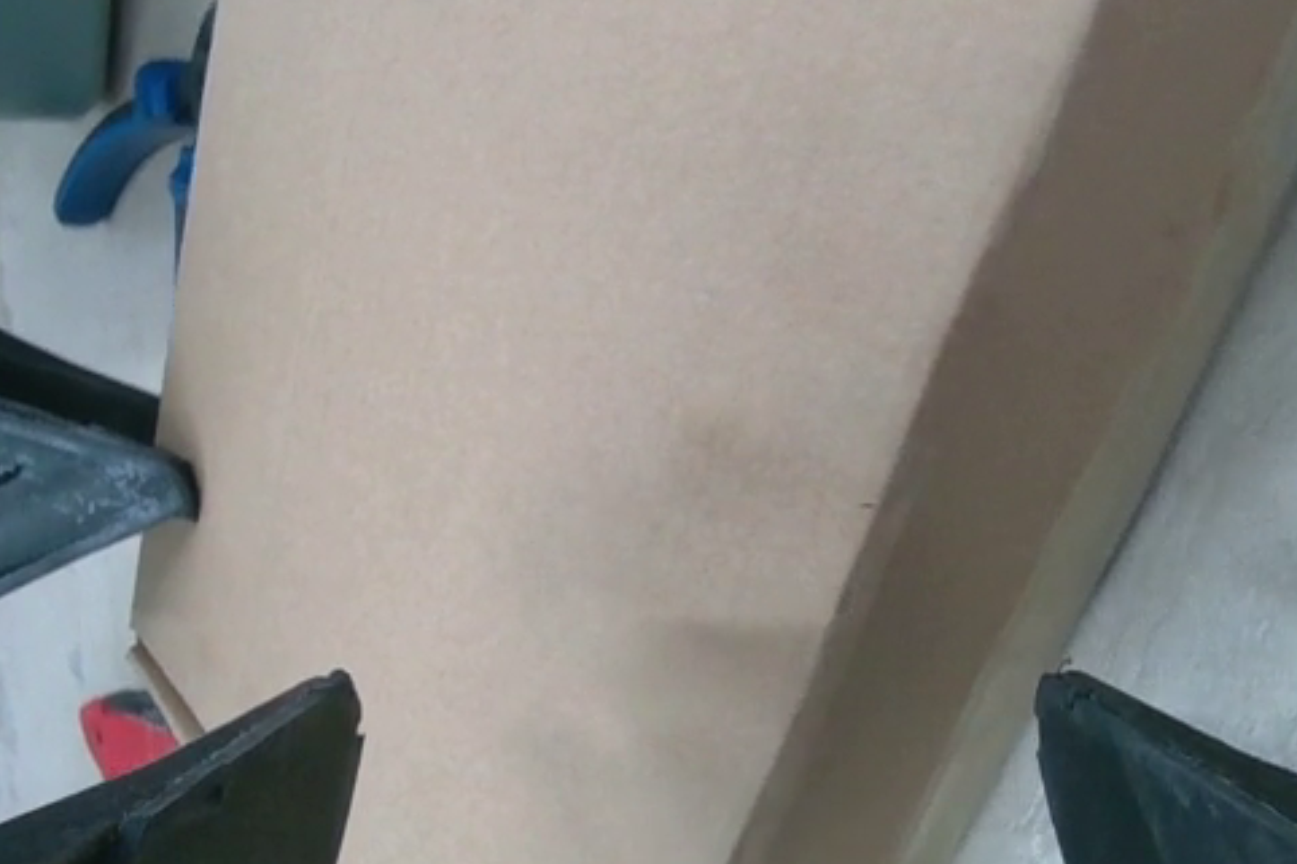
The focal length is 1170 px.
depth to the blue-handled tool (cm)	34.3
